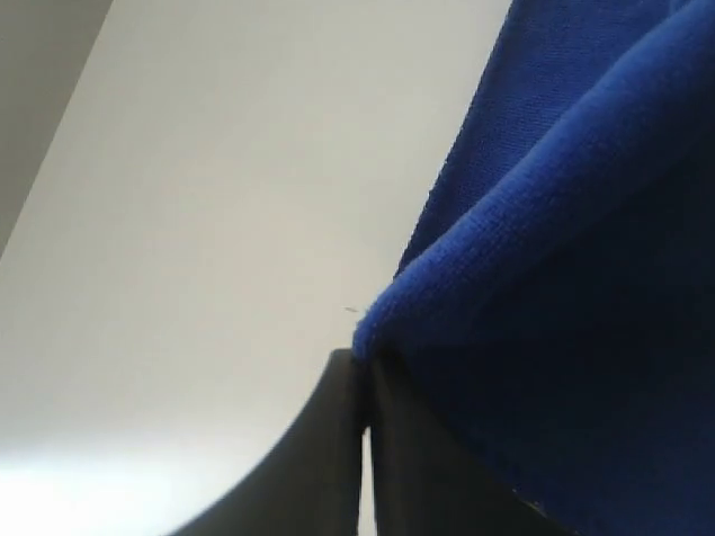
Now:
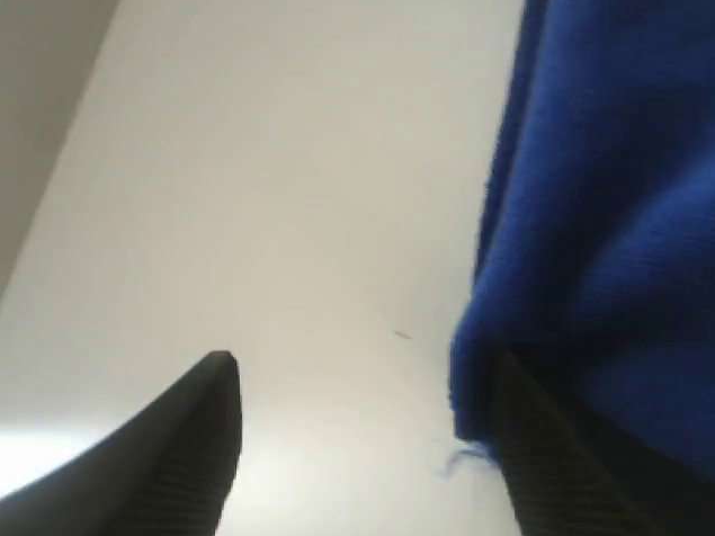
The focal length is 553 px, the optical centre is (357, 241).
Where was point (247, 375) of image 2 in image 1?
[225, 357]
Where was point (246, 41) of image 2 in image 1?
[206, 73]
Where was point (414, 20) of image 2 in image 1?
[351, 61]
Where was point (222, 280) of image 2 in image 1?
[197, 281]
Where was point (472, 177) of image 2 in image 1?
[400, 183]
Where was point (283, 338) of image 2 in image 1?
[255, 323]
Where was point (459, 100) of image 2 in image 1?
[389, 125]
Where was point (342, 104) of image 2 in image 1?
[296, 128]
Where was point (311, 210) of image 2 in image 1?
[273, 216]
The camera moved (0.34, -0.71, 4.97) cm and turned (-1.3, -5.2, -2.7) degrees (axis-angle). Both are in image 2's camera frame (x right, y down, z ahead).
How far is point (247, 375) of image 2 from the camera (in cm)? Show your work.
Match in image 1: (225, 357)
Lens distortion: small
Corrected for the turn = (225, 357) rotated by (1.3, 5.2, 2.7) degrees = (273, 337)
Disparity in y = 337 - 375 = -38 px
Pixels from centre = 337 - 241 = 96 px
Depth = (focal length * move down - pixels from centre * move ahead) / disparity = (553 * (-0.71) - 96 * 4.97) / (-38) = (-392.63 - 477.12) / (-38) = -869.75 / (-38) = 22.9 cm
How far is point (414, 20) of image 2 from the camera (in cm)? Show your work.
Match in image 1: (351, 61)
Lens distortion: small
Corrected for the turn = (351, 61) rotated by (1.3, 5.2, 2.7) degrees = (410, 47)
Disparity in y = 47 - 20 = 27 px
Pixels from centre = 47 - 241 = -194 px
Depth = (focal length * move down - pixels from centre * move ahead) / disparity = (553 * (-0.71) - (-194) * 4.97) / 27 = (-392.63 - (-964.18)) / 27 = 571.55 / 27 = 21.2 cm
